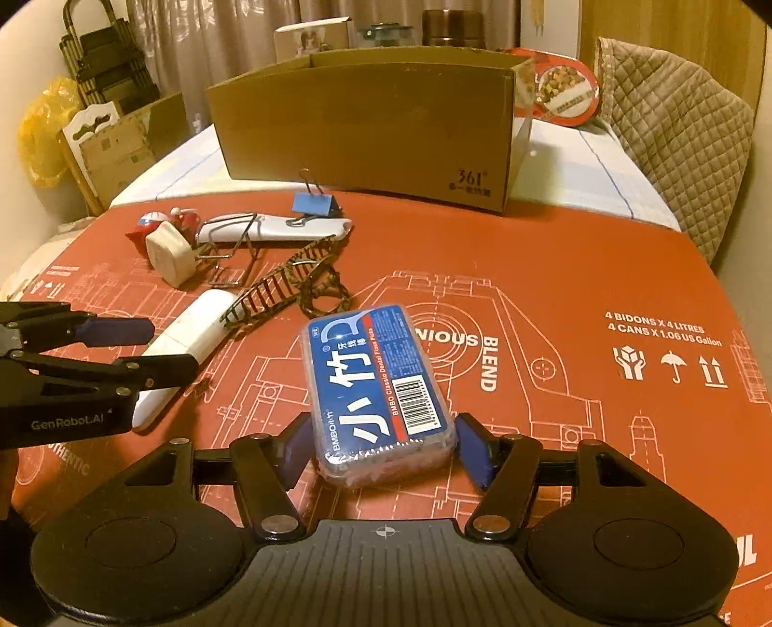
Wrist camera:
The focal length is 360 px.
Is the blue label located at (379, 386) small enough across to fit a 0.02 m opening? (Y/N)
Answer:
N.
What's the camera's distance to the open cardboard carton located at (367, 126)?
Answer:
0.284 m.
